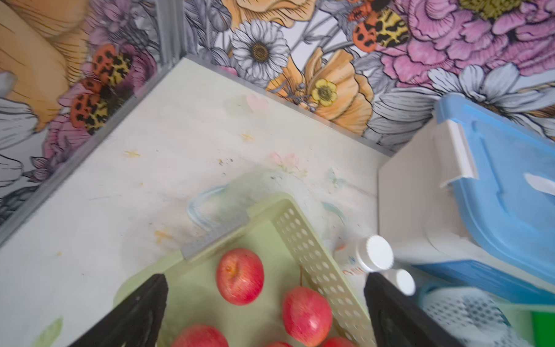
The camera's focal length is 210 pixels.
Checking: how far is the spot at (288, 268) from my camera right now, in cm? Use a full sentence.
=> The camera sees the spot at (288, 268) at a depth of 31.3 centimeters.
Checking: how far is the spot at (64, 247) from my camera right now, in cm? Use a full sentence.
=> The camera sees the spot at (64, 247) at a depth of 24.9 centimeters.
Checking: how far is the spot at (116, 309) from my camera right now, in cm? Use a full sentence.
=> The camera sees the spot at (116, 309) at a depth of 7.0 centimeters.
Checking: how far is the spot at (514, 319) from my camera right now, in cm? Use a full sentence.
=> The camera sees the spot at (514, 319) at a depth of 40.1 centimeters.
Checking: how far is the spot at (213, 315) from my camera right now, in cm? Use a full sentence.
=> The camera sees the spot at (213, 315) at a depth of 26.0 centimeters.
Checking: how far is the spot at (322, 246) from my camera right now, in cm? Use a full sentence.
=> The camera sees the spot at (322, 246) at a depth of 25.8 centimeters.
